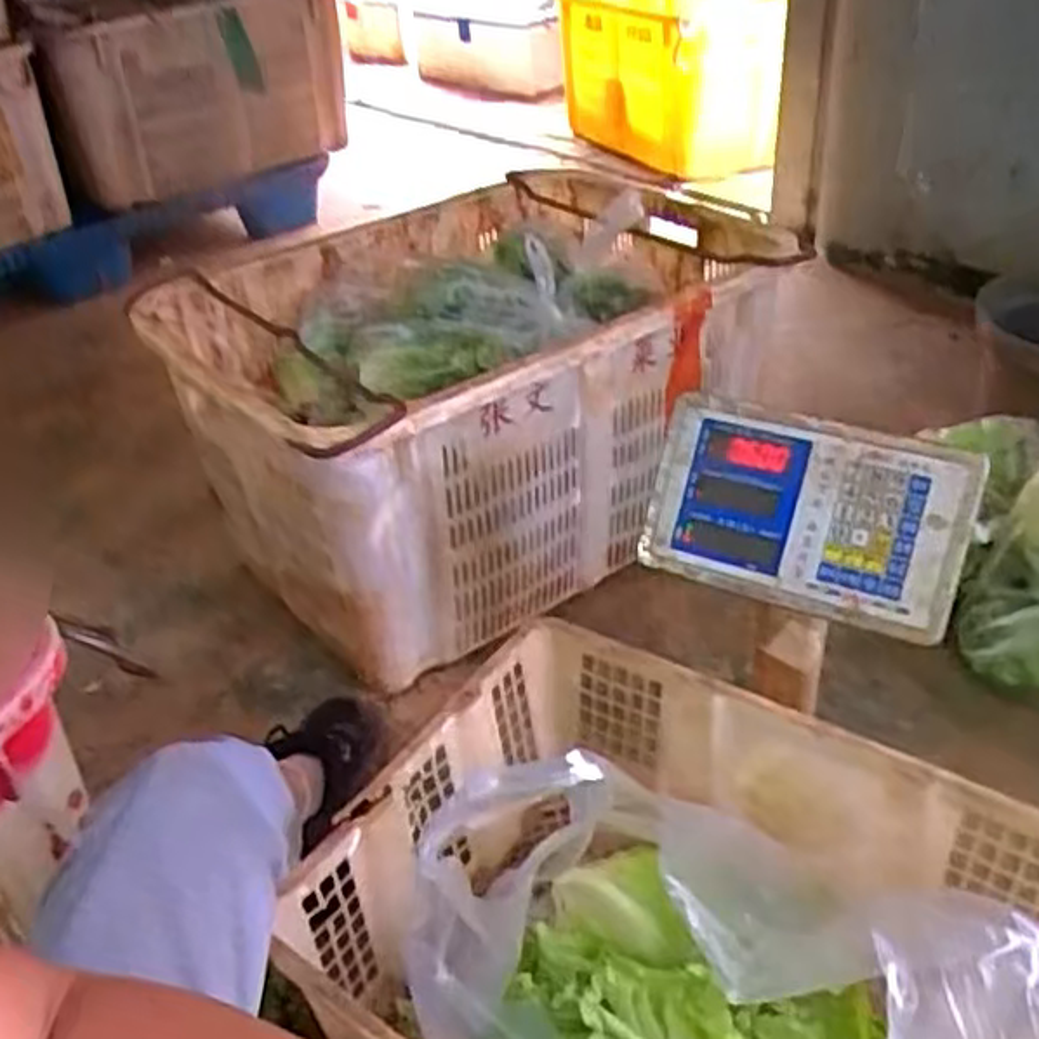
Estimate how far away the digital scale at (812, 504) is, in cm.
85.1
